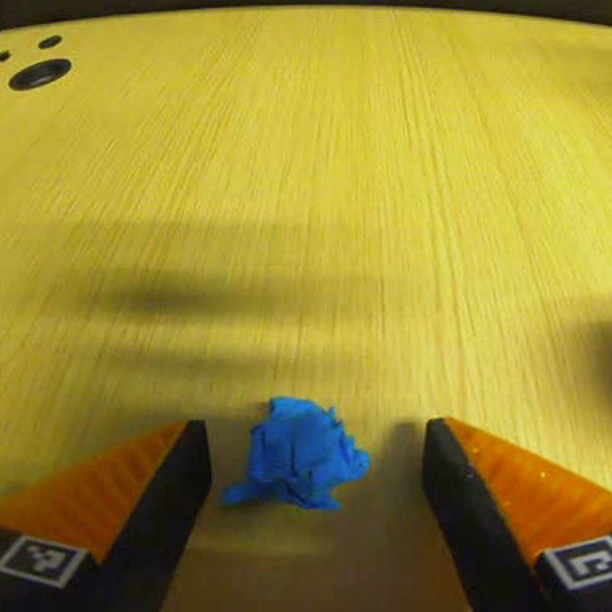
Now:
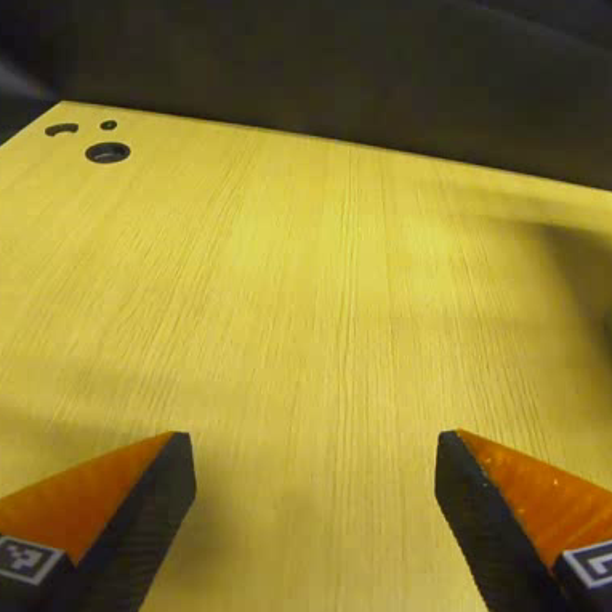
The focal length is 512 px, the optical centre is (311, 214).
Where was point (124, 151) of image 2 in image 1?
[63, 67]
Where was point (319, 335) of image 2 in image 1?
[412, 350]
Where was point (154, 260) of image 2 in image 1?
[85, 230]
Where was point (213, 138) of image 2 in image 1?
[197, 33]
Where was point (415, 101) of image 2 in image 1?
out of view
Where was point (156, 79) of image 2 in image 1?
out of view
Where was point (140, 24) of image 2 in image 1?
out of view
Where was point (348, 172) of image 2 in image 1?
[403, 48]
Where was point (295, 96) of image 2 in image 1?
out of view
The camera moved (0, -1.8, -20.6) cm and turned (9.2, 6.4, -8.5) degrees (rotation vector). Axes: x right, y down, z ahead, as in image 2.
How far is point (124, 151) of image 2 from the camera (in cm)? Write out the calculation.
Same point in image 1: (63, 67)
Lens distortion: too large to triangulate
Depth by eye ≈ 55.8 cm
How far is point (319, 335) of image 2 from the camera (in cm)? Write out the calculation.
Same point in image 1: (412, 350)
Lens distortion: too large to triangulate
Depth by eye ≈ 36.6 cm
